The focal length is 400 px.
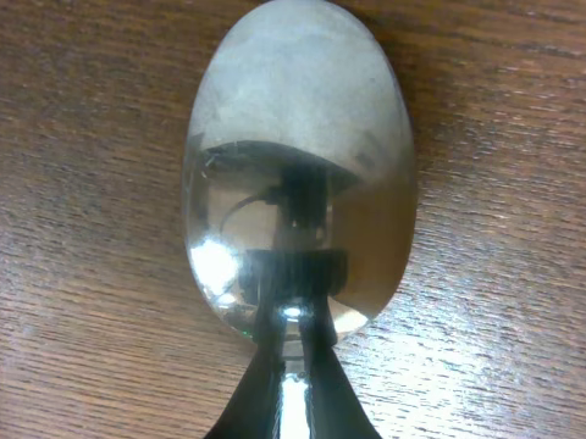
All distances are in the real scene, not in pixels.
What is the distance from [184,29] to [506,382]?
0.107 m

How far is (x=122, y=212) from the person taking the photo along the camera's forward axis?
3.53 inches

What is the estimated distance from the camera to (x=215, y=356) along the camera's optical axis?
0.330 feet

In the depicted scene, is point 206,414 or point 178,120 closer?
point 178,120

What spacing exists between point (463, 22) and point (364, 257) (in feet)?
0.155

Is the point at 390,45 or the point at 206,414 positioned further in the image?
the point at 206,414

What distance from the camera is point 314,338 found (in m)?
0.081

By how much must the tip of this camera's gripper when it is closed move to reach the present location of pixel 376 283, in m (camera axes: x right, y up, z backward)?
(0.018, 0.021, 0.012)

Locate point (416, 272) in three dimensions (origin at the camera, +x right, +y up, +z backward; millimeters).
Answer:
(28, -12, -88)

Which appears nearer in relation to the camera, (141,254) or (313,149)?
(313,149)

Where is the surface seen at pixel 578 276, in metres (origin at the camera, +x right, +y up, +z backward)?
(0.062, -0.012, -0.085)

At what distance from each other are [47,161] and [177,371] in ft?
0.197

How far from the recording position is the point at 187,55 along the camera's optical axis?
7.7cm

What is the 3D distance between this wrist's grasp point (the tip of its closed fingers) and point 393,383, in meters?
0.026

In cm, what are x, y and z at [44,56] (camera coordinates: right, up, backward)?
(-5.0, 3.3, -8.0)

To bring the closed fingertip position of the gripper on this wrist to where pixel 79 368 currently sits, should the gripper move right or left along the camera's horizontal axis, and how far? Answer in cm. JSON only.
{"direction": "left", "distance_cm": 5.7}

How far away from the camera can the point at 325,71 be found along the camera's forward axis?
70 millimetres

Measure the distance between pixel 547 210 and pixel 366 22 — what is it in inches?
2.07

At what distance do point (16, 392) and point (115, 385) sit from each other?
0.031m

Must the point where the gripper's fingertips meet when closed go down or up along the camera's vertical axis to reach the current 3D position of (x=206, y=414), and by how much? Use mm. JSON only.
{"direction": "down", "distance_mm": 18}

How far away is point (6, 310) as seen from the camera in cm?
10.2

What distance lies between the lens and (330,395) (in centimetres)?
6.7

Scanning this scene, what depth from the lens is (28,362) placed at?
107 millimetres

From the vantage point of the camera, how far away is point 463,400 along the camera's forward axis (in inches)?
3.86

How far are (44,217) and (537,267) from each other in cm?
11.2
